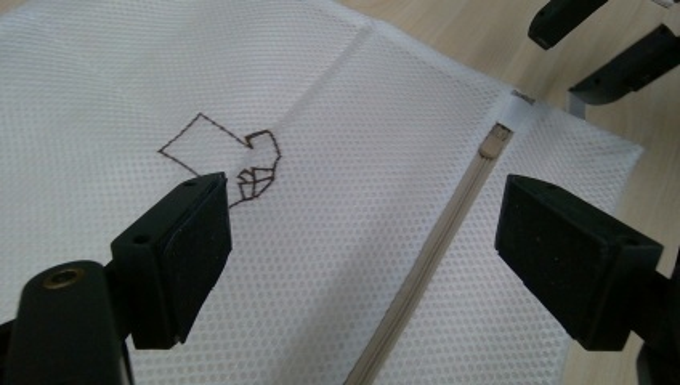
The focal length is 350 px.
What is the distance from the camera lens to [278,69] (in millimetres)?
223

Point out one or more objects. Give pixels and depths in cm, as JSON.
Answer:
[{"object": "stitched arrow", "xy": [218, 153], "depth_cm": 19.5}, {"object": "beige zipper", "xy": [433, 247], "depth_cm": 18.3}]

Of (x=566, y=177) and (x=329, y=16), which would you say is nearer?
(x=566, y=177)

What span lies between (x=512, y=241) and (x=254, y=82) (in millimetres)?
179

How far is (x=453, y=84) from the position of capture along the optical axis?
0.232 m

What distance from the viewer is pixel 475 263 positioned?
0.182 metres

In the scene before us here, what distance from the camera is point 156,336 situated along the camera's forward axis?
0.072m

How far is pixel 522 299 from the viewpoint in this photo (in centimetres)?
17.6

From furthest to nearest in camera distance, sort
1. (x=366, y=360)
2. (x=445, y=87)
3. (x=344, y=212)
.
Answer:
(x=445, y=87) > (x=344, y=212) > (x=366, y=360)

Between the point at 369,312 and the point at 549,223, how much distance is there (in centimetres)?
10.5

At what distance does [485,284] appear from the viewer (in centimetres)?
17.8

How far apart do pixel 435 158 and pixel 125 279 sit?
6.83 inches

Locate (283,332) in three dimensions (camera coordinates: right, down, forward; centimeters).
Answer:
(-2.6, 6.5, 16.0)

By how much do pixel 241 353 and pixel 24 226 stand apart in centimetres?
12.7

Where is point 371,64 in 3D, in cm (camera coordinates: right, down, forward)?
(2.1, -8.5, 23.2)

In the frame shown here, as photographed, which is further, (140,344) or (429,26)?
(429,26)

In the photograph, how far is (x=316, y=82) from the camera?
221 mm

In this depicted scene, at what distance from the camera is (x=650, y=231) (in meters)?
0.201
